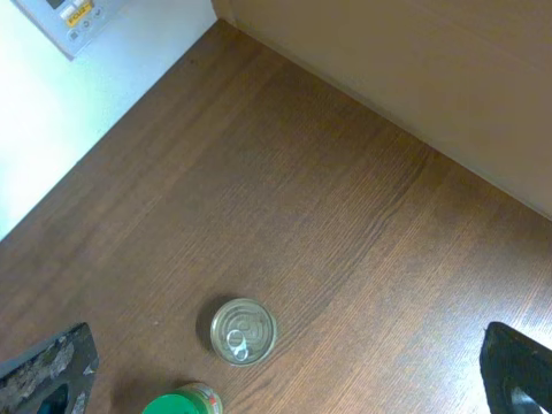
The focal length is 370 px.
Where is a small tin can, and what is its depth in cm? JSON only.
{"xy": [244, 332], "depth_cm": 43.5}
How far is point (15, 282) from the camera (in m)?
0.508
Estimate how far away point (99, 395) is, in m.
0.455
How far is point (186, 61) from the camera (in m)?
0.598
